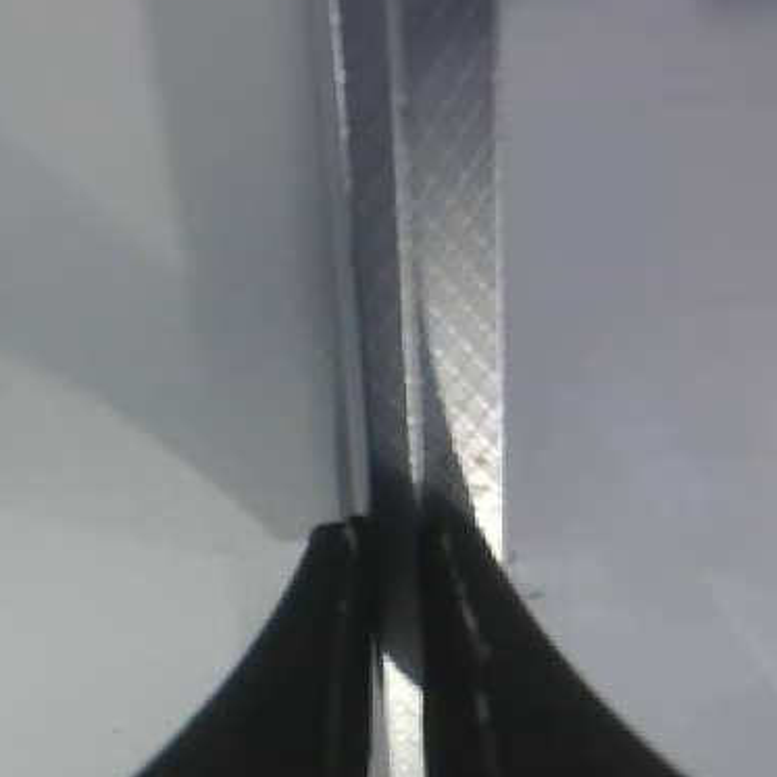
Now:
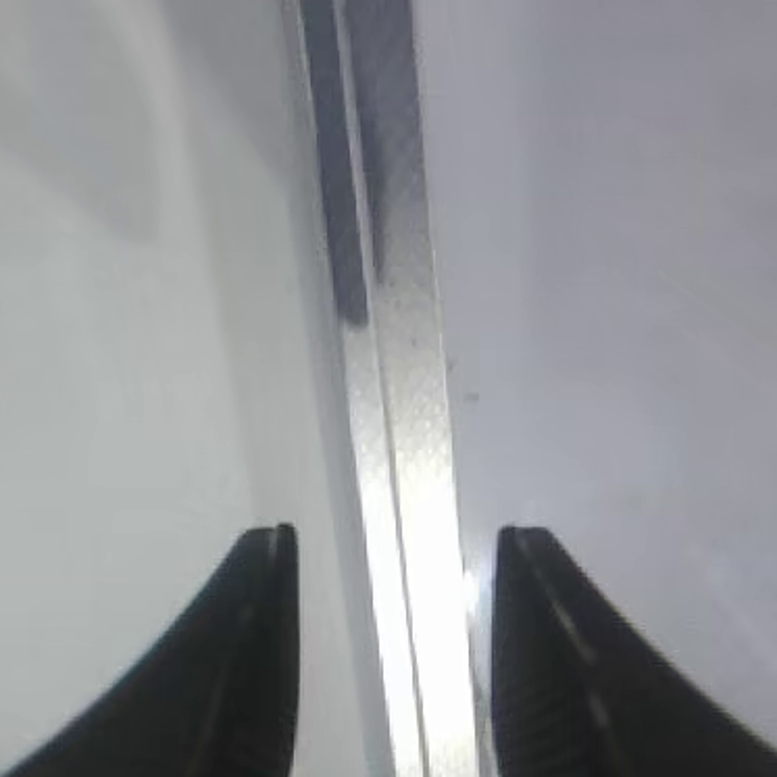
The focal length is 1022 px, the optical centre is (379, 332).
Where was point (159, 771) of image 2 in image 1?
on the gripper
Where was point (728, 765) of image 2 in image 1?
on the gripper
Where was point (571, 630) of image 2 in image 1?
on the gripper
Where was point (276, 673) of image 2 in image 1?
on the gripper
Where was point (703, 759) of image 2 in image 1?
on the gripper
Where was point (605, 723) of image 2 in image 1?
on the gripper
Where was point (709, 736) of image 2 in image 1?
on the gripper
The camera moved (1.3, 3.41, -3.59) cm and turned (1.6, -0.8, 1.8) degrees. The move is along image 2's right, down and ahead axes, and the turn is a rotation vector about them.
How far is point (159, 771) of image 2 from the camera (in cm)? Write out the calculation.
Match in image 1: it moves with the camera, so can't triangulate
Depth ~ 7.0 cm
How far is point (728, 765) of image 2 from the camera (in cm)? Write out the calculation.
Match in image 1: it moves with the camera, so can't triangulate
Depth ~ 7.3 cm
